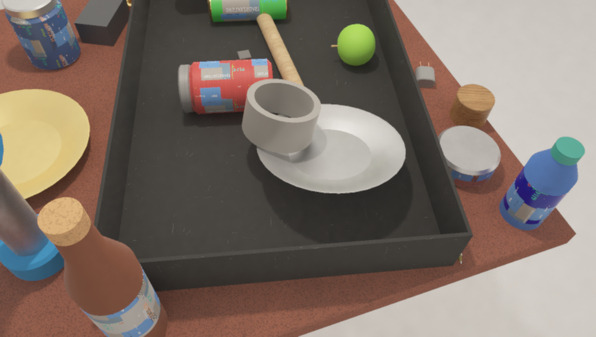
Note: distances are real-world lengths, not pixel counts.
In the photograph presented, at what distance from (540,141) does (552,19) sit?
82.1 centimetres

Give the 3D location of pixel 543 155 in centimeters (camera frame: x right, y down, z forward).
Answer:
(27.4, -1.5, 53.4)

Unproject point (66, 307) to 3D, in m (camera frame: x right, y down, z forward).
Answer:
(-0.255, 0.153, 0.527)

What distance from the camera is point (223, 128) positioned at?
0.69 meters

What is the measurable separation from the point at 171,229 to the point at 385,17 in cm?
46.7

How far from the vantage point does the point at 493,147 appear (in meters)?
0.64

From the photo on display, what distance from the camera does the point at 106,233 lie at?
1.744ft

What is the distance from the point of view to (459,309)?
1.42 m

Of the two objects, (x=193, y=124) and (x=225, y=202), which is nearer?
(x=225, y=202)

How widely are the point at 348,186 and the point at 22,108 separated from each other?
1.595ft

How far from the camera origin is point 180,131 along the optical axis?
2.228ft

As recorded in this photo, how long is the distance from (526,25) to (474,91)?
6.095ft

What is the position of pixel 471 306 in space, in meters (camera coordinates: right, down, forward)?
(0.520, 0.413, 1.429)

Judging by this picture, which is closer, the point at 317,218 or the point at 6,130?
the point at 317,218

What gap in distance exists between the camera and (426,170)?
0.63 m

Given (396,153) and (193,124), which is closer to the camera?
(396,153)

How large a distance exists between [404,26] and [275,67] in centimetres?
25.3

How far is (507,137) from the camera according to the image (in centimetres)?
183.2

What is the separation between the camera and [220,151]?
660mm

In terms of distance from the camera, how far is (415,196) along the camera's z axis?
62.4cm

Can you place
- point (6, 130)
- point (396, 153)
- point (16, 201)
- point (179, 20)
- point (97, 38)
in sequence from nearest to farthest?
point (16, 201) → point (396, 153) → point (6, 130) → point (97, 38) → point (179, 20)

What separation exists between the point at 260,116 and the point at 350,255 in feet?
0.63

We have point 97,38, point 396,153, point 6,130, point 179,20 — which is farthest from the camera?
point 179,20
